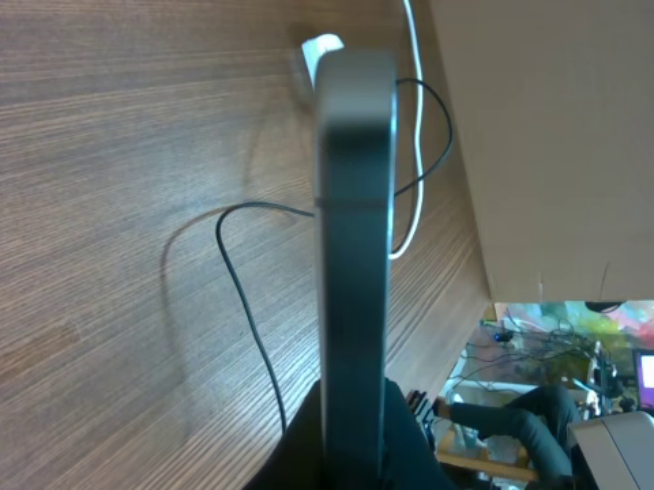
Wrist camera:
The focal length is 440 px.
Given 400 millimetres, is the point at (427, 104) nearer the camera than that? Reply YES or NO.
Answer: NO
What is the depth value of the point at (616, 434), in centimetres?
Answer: 12.0
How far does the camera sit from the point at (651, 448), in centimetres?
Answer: 11.4
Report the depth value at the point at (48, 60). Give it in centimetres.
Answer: 31.2
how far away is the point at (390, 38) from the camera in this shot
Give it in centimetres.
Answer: 67.6
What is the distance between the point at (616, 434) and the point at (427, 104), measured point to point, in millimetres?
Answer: 708
